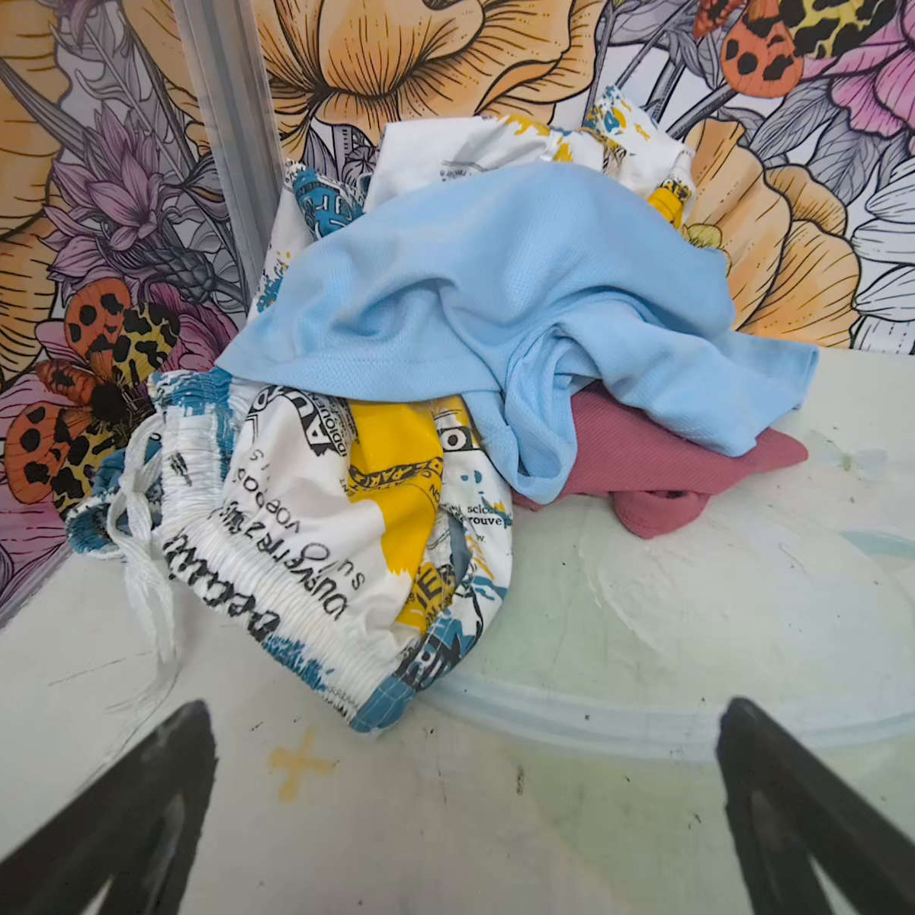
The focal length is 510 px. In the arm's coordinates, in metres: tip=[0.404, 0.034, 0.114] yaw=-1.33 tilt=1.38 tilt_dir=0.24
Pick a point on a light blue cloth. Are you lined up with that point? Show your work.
Light blue cloth: pixel (514, 284)
Where the gripper would land if lowered vertically: (467, 902)
Error right in the image ≈ 0.023 m
Error up in the image ≈ 0.170 m
Image right, in the arm's axes = (cos(yaw), sin(yaw)) = (cos(-1.33), sin(-1.33)) = (0.238, -0.971)
Image up, in the arm's axes = (-sin(yaw), cos(yaw)) = (0.971, 0.238)
Move = error right · image right + error up · image up = 0.023 · (0.238, -0.971) + 0.170 · (0.971, 0.238) = (0.171, 0.018) m
Target = tip + move = (0.404, 0.034) + (0.171, 0.018) = (0.575, 0.052) m
Distance to move = √(0.171² + 0.018²) = 0.172 m
Lined up (within 0.02 m)? 0.172 ≥ 0.02, so no
